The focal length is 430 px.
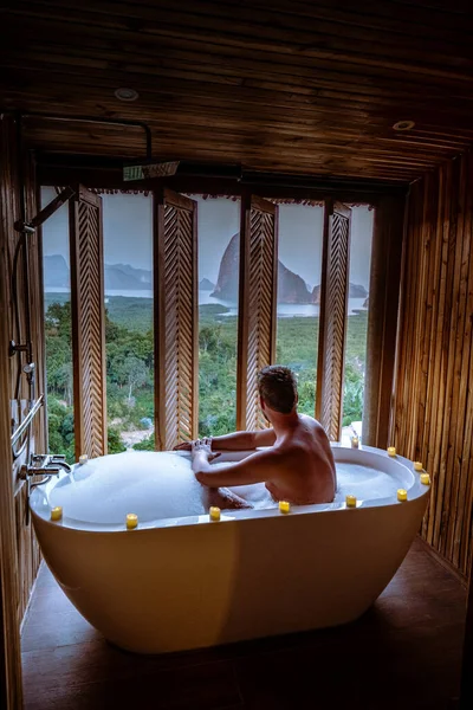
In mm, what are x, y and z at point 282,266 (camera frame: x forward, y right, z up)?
(5508, 581, 1124)

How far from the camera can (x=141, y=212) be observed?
210 inches

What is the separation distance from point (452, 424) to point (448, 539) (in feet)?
2.30

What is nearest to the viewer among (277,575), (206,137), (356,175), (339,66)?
(339,66)

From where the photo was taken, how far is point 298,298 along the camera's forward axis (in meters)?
5.72

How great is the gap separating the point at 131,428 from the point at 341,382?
3701 millimetres

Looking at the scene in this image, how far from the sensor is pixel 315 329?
19.3ft

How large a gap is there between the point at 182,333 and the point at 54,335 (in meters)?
3.05

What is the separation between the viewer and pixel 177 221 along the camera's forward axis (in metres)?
2.79

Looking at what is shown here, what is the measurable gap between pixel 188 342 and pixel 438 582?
205 cm

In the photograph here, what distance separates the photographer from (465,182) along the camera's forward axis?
2.42 m

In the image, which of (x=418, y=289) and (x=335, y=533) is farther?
(x=418, y=289)

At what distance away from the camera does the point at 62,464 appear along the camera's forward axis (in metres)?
2.17

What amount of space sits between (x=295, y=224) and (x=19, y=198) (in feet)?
12.6

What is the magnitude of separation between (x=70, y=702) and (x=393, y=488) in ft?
5.78

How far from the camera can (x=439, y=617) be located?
216 cm

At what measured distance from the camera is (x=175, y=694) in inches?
67.9

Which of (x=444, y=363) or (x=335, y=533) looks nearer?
(x=335, y=533)

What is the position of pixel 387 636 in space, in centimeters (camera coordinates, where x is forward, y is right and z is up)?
(204, 71, -133)

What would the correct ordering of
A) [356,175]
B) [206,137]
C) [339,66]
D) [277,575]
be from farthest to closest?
[356,175], [206,137], [277,575], [339,66]

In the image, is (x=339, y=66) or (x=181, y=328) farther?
(x=181, y=328)

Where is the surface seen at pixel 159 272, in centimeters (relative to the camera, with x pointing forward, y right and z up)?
(276, -49, 52)

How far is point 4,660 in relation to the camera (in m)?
1.14
